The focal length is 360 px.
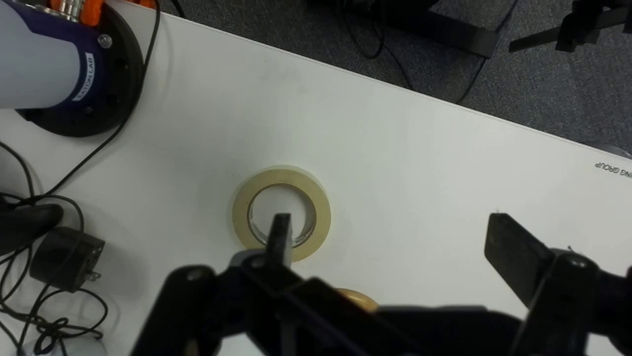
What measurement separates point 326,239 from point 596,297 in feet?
1.20

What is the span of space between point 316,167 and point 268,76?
0.393 ft

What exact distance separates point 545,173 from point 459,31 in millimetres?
712

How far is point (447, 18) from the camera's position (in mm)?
999

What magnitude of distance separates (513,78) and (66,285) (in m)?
1.17

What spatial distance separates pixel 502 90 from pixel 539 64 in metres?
0.12

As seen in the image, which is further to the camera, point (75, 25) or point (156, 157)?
point (156, 157)

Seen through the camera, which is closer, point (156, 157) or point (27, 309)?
point (156, 157)

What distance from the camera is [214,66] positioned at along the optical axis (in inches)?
16.41

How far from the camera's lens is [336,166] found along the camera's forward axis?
435 mm

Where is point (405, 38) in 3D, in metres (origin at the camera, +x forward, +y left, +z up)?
(1.056, -0.258, 0.408)

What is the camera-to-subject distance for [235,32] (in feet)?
3.45

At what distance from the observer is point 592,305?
0.290 feet

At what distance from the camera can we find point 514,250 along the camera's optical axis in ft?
0.45

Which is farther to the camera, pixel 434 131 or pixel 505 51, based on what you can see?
pixel 505 51

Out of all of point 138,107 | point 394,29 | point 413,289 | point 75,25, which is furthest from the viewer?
point 394,29

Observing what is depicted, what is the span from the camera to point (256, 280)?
107 millimetres

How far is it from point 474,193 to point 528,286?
1.083 feet

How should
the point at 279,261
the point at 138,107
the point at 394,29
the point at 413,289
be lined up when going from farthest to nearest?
the point at 394,29 → the point at 413,289 → the point at 138,107 → the point at 279,261

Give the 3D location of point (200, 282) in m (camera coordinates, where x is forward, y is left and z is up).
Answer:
(0.104, 0.034, -0.030)

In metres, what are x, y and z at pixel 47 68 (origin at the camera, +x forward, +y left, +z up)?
(0.319, 0.238, 0.097)

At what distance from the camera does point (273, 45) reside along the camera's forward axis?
3.474 ft

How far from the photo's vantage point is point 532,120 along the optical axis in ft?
3.63
